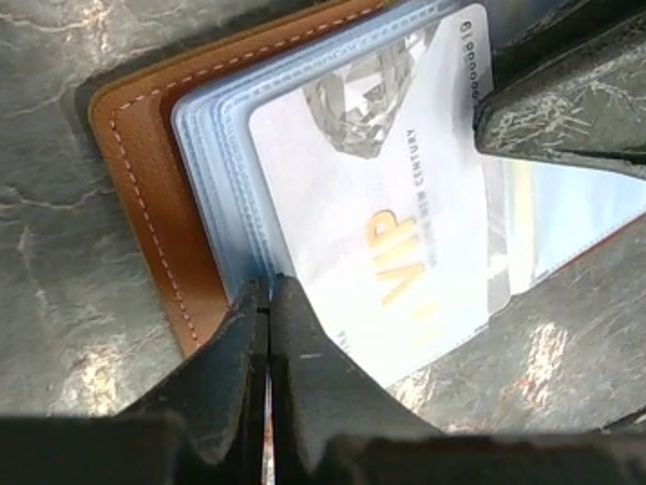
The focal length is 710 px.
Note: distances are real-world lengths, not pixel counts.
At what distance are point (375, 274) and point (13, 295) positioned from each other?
0.077 metres

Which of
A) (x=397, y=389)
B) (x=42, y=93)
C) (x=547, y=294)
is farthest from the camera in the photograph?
(x=547, y=294)

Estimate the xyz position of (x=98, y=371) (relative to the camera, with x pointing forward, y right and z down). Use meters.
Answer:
(0.146, -0.047, 0.027)

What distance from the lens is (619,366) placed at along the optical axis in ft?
0.906

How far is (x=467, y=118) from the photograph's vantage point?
0.154 metres

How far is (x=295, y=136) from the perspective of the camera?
0.134m

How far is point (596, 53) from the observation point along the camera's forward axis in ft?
0.433

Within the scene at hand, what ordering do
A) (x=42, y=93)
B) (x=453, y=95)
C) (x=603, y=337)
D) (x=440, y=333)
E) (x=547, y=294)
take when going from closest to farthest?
(x=42, y=93) < (x=453, y=95) < (x=440, y=333) < (x=547, y=294) < (x=603, y=337)

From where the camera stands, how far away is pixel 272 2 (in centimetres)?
12.8

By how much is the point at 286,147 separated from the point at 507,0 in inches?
2.36

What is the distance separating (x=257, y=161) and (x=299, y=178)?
10 mm

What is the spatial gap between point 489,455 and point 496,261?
15.3cm

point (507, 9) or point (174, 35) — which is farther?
point (507, 9)

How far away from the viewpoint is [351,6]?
13.3cm

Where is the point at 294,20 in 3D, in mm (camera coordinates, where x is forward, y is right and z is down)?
(129, -5, -41)

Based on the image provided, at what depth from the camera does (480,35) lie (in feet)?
0.481

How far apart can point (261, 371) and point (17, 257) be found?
0.054m

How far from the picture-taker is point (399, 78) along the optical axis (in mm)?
140

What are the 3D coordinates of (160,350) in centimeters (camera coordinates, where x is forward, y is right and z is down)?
(15.2, -3.5, 2.3)

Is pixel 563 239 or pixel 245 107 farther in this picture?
pixel 563 239

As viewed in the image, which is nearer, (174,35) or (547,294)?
(174,35)

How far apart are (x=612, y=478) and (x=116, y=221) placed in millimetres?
112

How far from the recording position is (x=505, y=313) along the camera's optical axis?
0.217 metres
